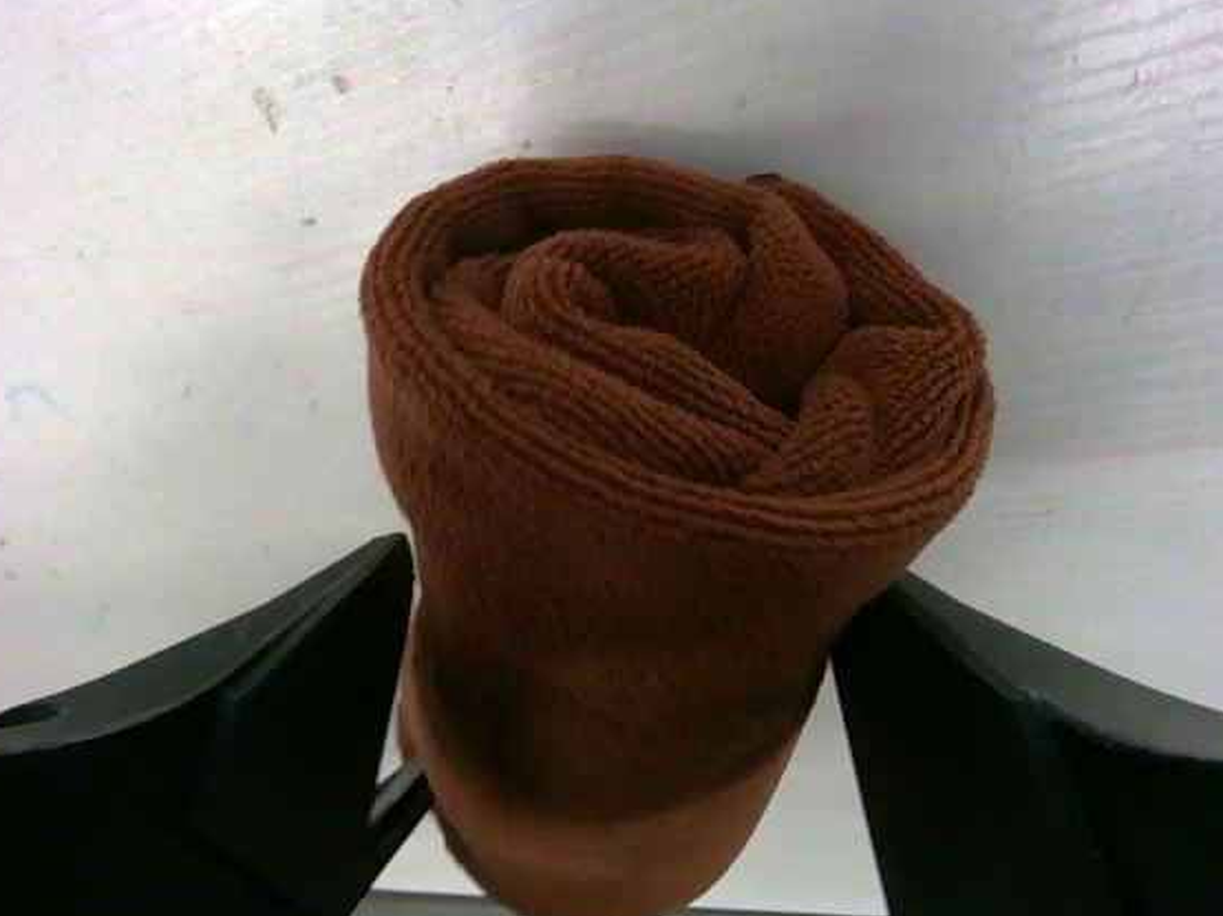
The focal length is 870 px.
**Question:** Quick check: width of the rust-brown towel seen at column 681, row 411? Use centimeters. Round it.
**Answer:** 7

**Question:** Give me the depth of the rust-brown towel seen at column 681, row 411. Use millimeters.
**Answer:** 95

